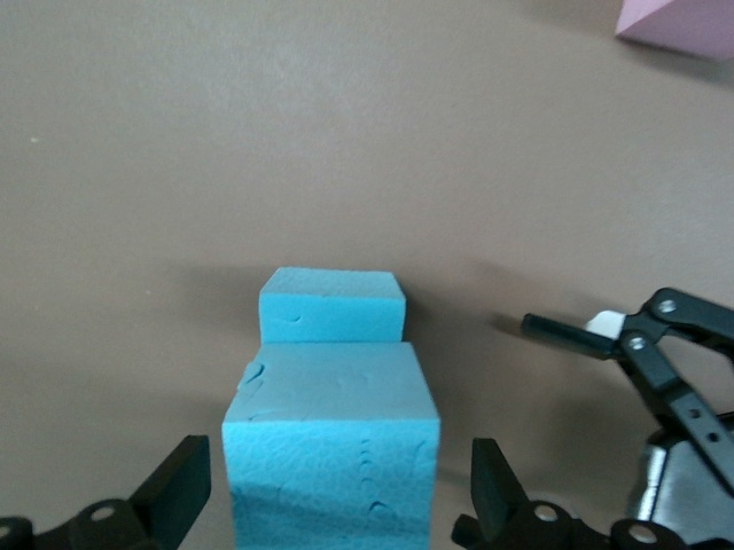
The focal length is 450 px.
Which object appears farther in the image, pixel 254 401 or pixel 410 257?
pixel 410 257

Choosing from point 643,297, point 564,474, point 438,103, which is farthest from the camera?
point 564,474

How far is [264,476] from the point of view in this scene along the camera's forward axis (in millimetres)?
121

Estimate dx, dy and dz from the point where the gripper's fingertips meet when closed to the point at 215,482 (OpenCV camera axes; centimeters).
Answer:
(-7.8, 5.4, 8.7)

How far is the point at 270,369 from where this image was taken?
0.494 ft

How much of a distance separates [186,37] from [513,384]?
0.244 m

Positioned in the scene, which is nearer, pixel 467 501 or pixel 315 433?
pixel 315 433

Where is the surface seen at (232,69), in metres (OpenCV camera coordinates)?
(-0.065, -0.099, 0.208)

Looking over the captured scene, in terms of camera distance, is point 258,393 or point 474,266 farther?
point 474,266

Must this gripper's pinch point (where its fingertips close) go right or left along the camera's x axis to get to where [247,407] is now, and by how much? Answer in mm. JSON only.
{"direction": "left", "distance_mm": 24}

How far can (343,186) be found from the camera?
8.77 inches

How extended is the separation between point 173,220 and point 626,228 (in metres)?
0.237

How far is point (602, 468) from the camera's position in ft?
0.880

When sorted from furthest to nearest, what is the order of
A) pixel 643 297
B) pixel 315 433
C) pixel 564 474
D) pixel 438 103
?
pixel 564 474 > pixel 643 297 > pixel 438 103 > pixel 315 433

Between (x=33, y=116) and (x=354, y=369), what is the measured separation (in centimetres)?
19.3

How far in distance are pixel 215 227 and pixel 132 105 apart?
0.067m

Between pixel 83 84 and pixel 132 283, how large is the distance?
9.6 centimetres

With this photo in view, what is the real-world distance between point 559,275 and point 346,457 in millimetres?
169

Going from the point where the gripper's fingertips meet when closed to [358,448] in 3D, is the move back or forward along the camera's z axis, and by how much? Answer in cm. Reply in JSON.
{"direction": "back", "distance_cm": 4.3}

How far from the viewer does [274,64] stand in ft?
0.685

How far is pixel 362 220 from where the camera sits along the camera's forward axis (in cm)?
22.7

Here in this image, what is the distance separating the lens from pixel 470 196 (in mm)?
228

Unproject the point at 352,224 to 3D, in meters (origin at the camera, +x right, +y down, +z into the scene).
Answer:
(-0.009, -0.029, 0.227)

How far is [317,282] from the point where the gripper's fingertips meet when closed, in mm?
72

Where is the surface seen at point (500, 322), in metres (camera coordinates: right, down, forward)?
(0.071, 0.023, 0.244)

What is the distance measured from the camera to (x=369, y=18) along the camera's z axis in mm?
208

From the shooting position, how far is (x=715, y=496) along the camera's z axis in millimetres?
158
